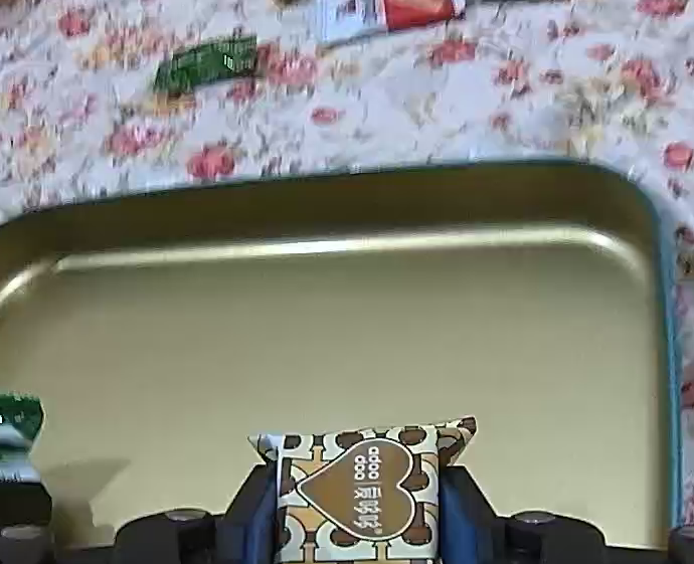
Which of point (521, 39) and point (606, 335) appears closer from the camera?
point (606, 335)

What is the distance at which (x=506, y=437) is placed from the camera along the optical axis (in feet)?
0.722

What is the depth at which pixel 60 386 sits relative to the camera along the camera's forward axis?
29.5 centimetres

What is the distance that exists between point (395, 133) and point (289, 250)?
0.068m

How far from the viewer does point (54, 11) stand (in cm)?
51.8

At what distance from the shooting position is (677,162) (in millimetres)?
268

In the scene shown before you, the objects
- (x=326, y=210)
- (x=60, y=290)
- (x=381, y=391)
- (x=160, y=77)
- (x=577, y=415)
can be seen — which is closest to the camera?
(x=577, y=415)

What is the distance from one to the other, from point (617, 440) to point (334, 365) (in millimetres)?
99

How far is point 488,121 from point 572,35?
0.283 ft

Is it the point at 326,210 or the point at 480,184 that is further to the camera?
the point at 326,210

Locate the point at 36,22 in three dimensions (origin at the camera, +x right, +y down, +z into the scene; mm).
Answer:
(-239, -200, 520)

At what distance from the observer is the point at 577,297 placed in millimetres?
246

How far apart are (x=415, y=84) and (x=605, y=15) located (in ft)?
0.347

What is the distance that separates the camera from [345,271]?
284 mm

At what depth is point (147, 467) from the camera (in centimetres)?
25.3

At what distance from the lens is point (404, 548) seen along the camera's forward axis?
0.119 metres

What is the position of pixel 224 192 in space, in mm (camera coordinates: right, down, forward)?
(-50, -36, 302)

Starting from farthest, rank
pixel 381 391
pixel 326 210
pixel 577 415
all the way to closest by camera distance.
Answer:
pixel 326 210 → pixel 381 391 → pixel 577 415

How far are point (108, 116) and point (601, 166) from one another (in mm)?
268

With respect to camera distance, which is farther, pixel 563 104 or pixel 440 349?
pixel 563 104

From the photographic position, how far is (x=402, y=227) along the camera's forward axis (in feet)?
0.932

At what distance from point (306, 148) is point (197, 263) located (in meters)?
0.068

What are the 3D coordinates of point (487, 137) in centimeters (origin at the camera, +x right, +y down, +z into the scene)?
(5.4, -5.6, 28.5)
